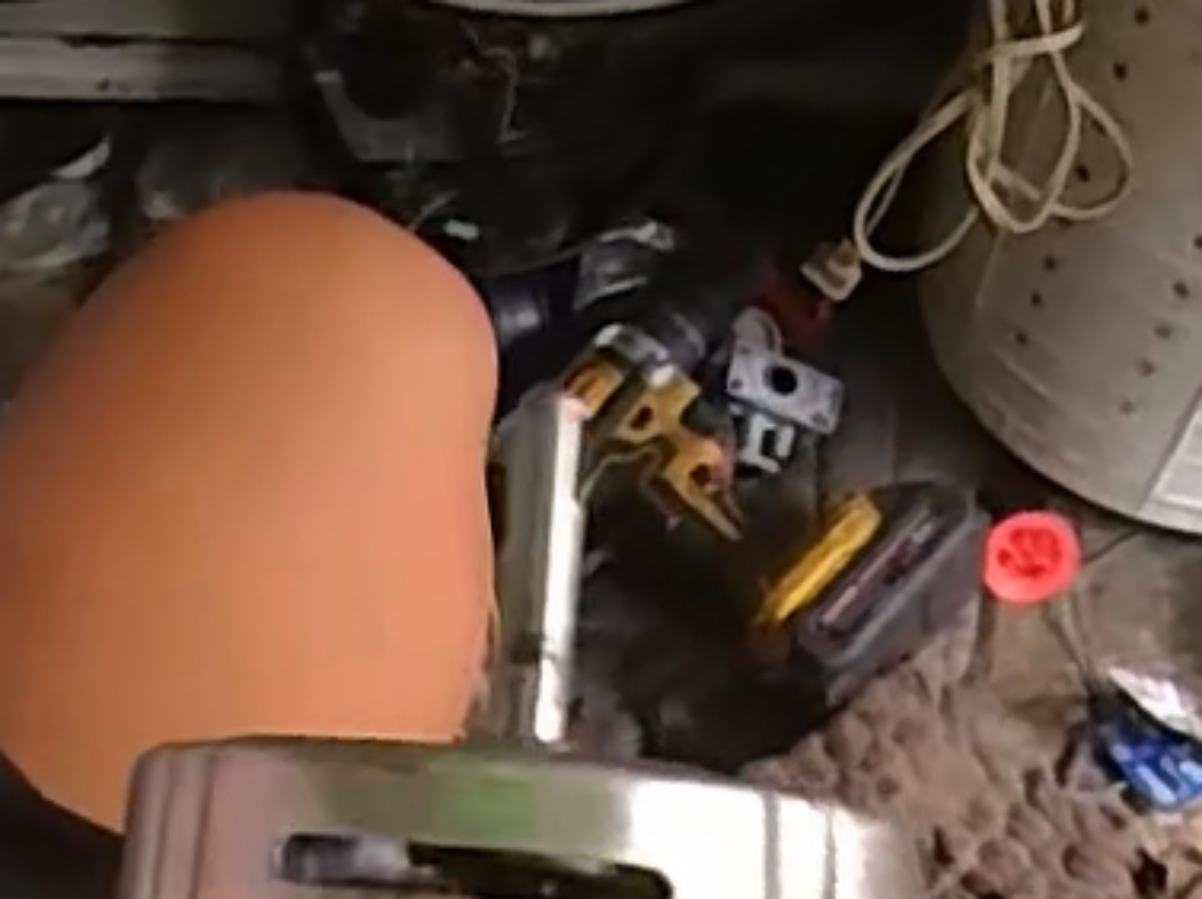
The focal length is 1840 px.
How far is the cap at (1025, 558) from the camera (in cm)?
88.0
